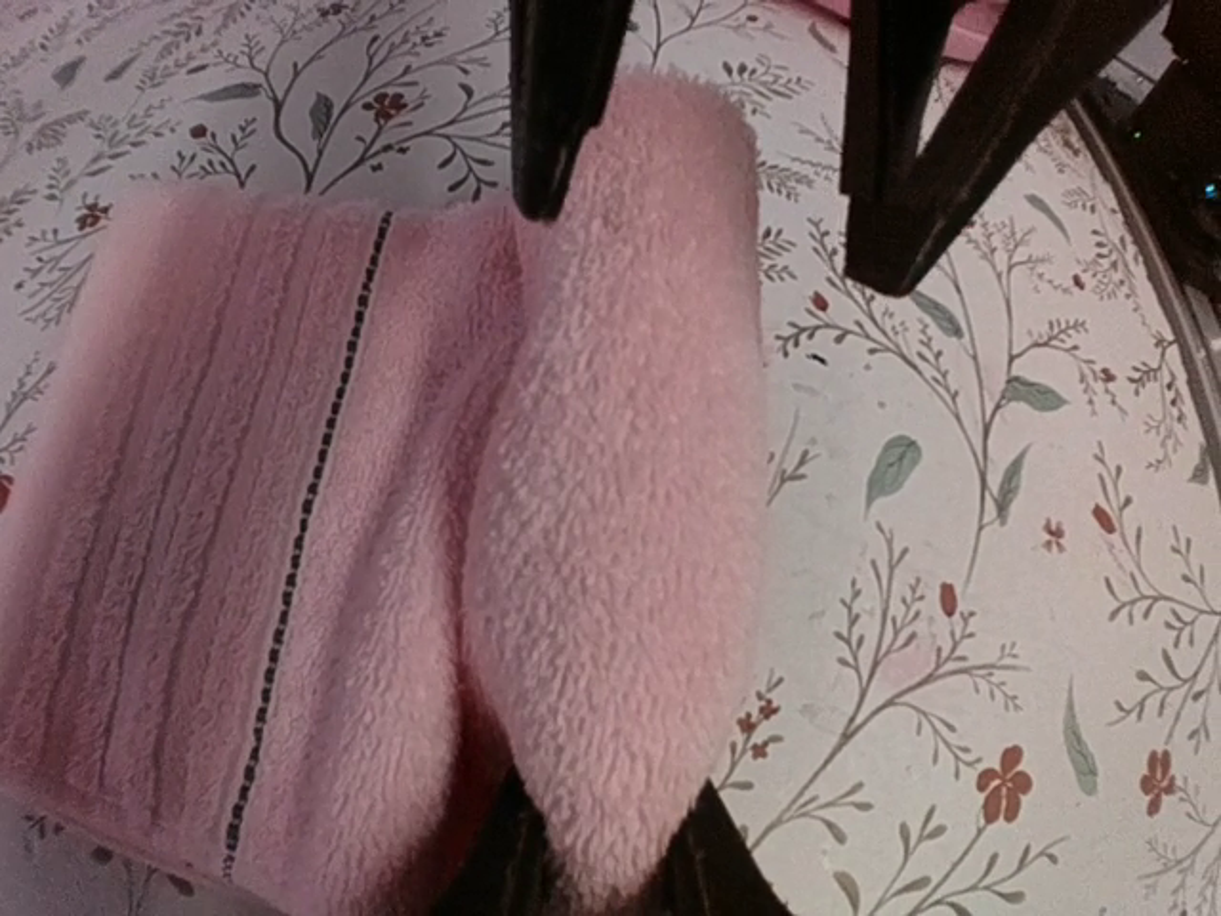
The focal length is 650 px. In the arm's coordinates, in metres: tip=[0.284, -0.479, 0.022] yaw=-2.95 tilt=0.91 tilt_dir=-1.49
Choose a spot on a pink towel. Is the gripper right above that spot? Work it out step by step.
Pink towel: at (243, 514)
Going straight down, the gripper lands at: (593, 773)
Error right in the image ≈ -0.069 m
Error up in the image ≈ 0.043 m
Image right, in the arm's axes = (cos(yaw), sin(yaw)) = (cos(-2.95), sin(-2.95)) = (-0.982, -0.190)
Image up, in the arm's axes = (-sin(yaw), cos(yaw)) = (0.190, -0.982)
Move = error right * image right + error up * image up = -0.069 * (-0.982, -0.190) + 0.043 * (0.190, -0.982) = (0.076, -0.029) m
New position = tip + move = (0.284, -0.479) + (0.076, -0.029) = (0.360, -0.508) m
Distance to move = sqrt(0.076^2 + (-0.029)^2) = 0.081 m
Lined up (within 0.02 m)? 0.081 >= 0.02, so no
